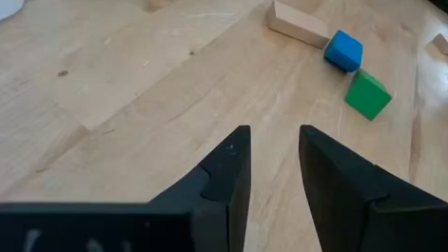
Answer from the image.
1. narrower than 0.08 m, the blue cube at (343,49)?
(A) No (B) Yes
B
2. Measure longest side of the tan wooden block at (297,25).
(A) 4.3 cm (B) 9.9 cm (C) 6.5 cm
C
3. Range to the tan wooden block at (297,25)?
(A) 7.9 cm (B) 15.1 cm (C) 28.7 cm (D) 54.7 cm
C
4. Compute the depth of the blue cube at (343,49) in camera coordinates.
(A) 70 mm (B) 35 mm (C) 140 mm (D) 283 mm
D
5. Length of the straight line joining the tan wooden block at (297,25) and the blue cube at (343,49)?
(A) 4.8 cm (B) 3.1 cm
A
